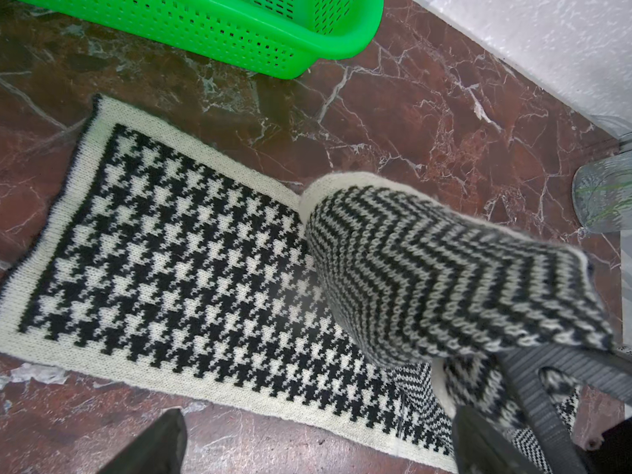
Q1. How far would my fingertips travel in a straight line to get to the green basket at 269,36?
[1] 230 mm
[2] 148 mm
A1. [1]

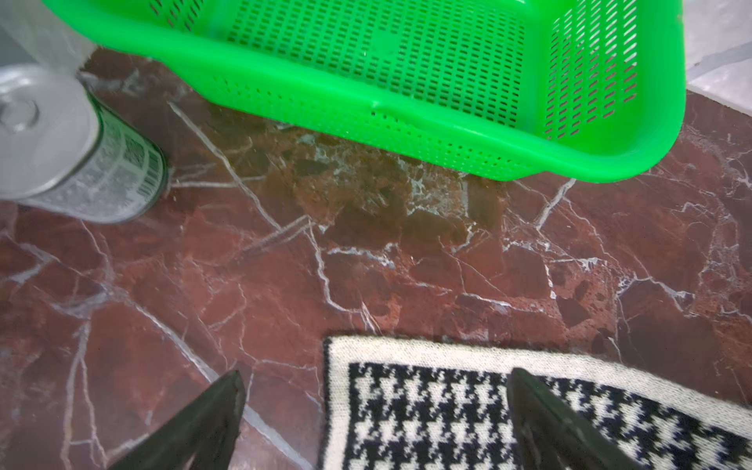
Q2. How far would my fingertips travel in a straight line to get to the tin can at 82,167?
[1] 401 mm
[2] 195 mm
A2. [2]

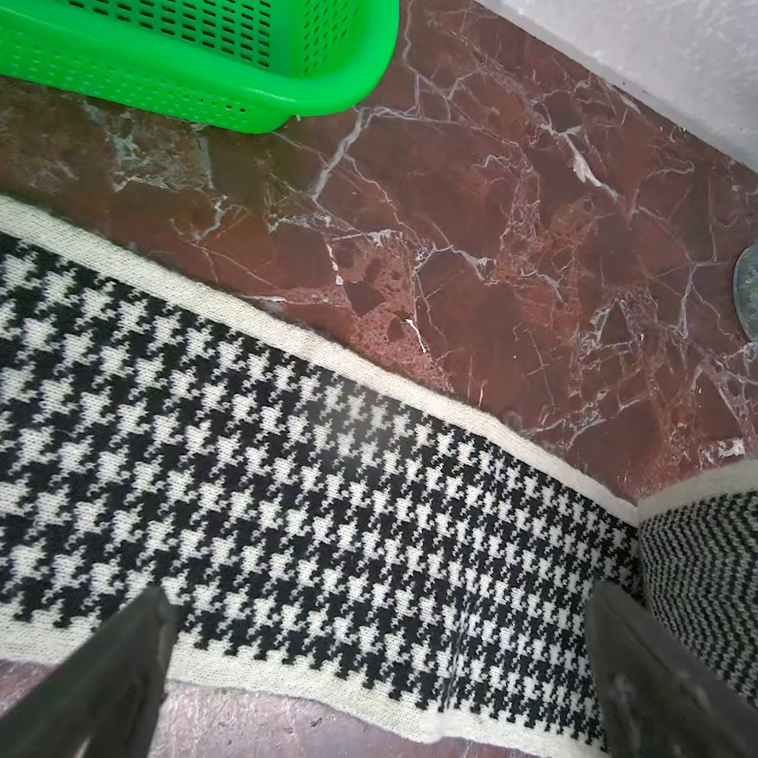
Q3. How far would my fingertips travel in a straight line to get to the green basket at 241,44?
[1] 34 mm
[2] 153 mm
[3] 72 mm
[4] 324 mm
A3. [4]

